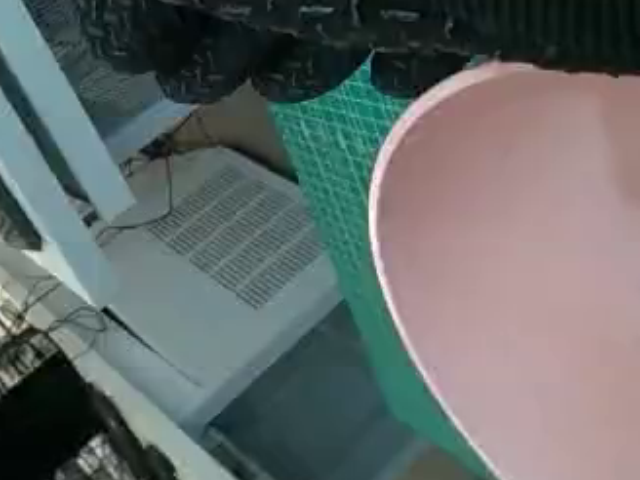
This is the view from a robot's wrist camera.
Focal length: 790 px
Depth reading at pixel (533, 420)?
0.229 m
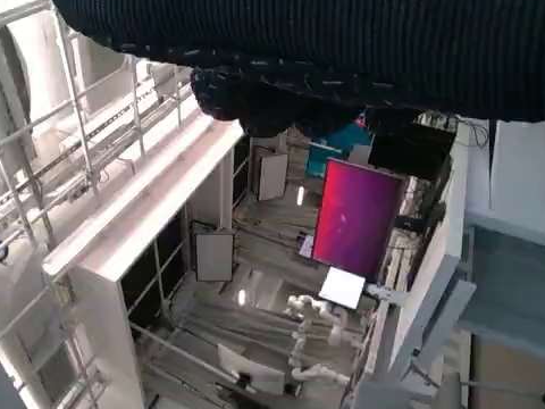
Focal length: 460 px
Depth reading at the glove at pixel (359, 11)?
0.063 m
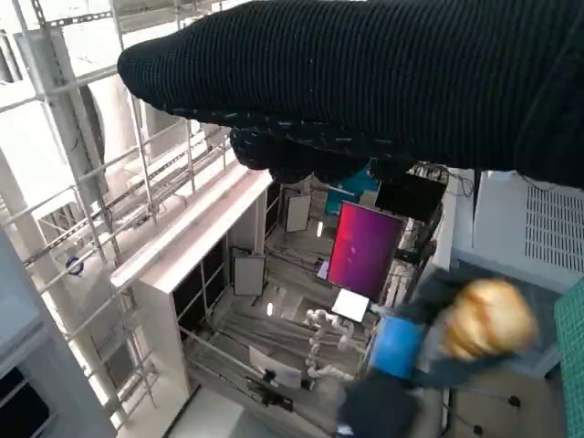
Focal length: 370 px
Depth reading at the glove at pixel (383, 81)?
0.070 m
